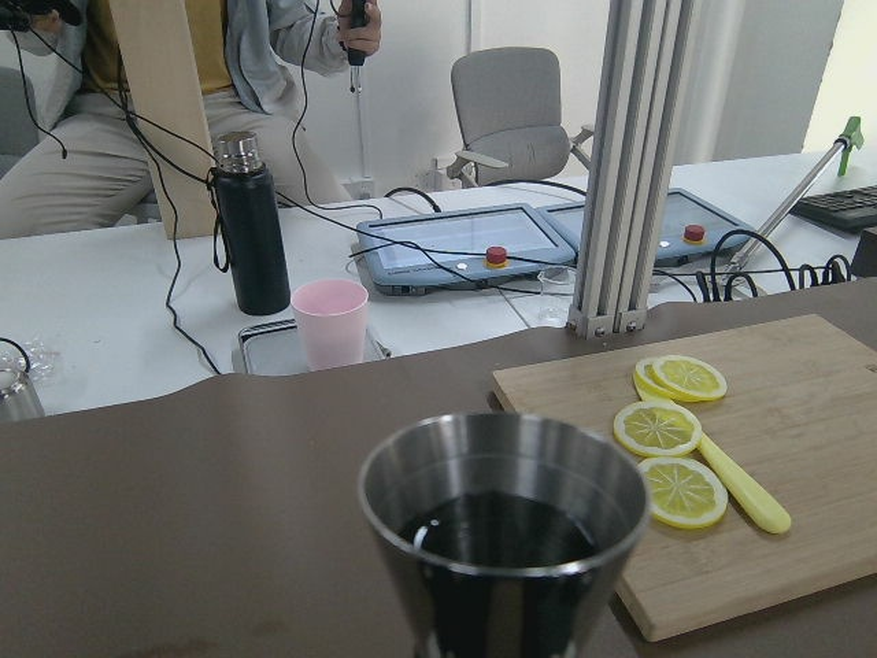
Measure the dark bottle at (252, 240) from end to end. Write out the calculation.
True size ≈ 23.2 cm
Endpoints: (235, 132), (265, 314)
Size in pixels = √((265 - 235)² + (314 - 132)²) = 184 px
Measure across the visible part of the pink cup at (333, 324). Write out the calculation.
True size ≈ 6.6 cm
Endpoints: (298, 324), (366, 324)
Size in pixels = 366 - 298 = 68 px
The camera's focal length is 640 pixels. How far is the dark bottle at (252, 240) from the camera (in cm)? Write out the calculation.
Depth = focal length · true size / size in pixels = 640 · 23.2 / 184 = 80.7 cm
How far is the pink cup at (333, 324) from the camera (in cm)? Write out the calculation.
Depth = focal length · true size / size in pixels = 640 · 6.6 / 68 = 62.1 cm
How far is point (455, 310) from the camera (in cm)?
85.3
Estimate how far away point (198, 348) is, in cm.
77.9
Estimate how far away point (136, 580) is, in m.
0.376
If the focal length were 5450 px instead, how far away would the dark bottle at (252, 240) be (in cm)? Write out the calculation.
Depth = focal length · true size / size in pixels = 5450 · 23.2 / 184 = 687.2 cm
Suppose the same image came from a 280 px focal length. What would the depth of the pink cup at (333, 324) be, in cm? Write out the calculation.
Depth = focal length · true size / size in pixels = 280 · 6.6 / 68 = 27.2 cm
